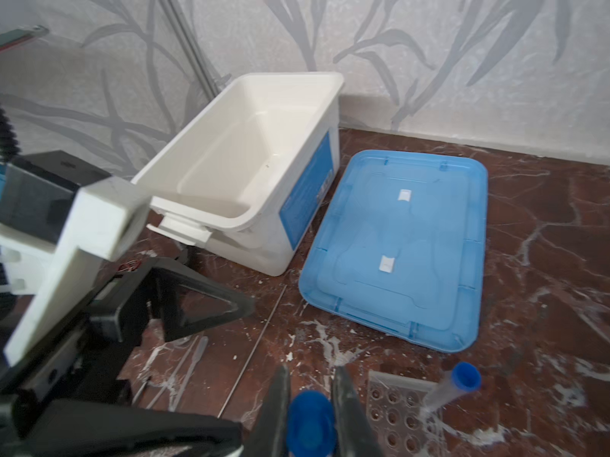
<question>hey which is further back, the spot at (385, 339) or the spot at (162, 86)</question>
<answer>The spot at (162, 86)</answer>
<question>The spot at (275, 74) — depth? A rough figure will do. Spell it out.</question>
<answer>Four hundred eighty-nine millimetres</answer>
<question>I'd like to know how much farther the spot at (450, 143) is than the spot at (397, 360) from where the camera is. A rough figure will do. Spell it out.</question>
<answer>Two hundred millimetres</answer>
